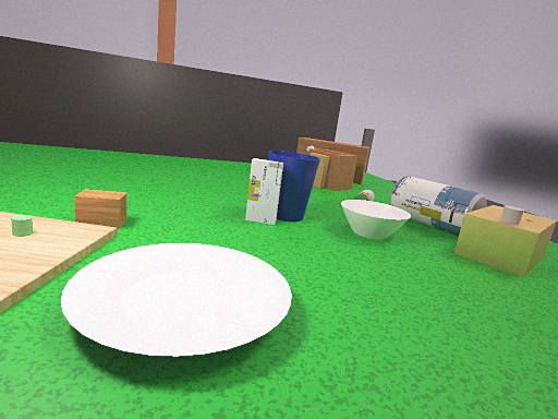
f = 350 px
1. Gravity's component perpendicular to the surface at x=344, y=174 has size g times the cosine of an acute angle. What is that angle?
About 90 deg.
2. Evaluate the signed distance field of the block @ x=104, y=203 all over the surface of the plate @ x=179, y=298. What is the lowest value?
About 8.6 cm.
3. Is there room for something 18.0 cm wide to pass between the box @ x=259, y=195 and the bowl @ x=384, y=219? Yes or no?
No.
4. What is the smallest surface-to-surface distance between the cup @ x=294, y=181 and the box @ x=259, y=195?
About 0.6 cm.
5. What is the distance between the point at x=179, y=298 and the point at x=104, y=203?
About 16.6 cm.
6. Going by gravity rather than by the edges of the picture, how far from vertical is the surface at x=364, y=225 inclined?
About 33 deg.
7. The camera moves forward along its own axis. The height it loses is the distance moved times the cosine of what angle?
About 75 deg.
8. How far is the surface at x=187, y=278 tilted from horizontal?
About 0 deg.
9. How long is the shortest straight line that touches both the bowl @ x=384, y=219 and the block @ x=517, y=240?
About 5.8 cm.
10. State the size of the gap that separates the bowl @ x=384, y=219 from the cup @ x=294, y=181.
About 4.3 cm.
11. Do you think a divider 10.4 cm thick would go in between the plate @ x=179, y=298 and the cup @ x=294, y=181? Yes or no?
Yes.
